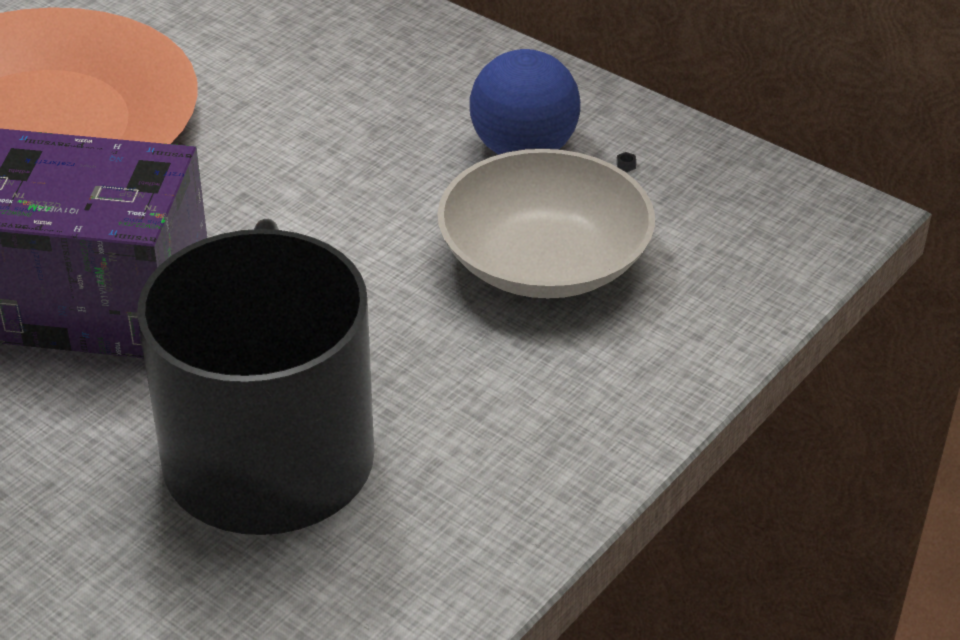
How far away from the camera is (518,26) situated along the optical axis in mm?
1120

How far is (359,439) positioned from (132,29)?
1.149ft

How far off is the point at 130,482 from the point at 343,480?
94 millimetres

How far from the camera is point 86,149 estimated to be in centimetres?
82.9

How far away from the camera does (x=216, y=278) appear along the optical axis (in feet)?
2.512

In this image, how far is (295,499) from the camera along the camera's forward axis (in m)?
0.740

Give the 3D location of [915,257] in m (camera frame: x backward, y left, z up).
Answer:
(-0.923, -0.221, 0.032)

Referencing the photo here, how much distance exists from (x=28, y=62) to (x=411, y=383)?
1.063ft

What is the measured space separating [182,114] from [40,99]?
89 mm

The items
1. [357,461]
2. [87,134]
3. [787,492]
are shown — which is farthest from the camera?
[787,492]

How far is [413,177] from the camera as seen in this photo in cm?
92.9

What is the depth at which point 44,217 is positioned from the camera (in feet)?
2.600

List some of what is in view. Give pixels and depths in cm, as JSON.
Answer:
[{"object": "bowl", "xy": [546, 222], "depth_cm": 89.6}, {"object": "ball", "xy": [524, 102], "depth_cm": 89.9}]

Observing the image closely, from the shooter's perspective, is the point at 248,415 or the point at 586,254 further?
the point at 586,254

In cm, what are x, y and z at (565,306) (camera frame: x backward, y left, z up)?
(-85.7, -4.0, 0.6)

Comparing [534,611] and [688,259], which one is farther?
[688,259]

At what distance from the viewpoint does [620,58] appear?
107.9 centimetres

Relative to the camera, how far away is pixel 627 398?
0.811 m
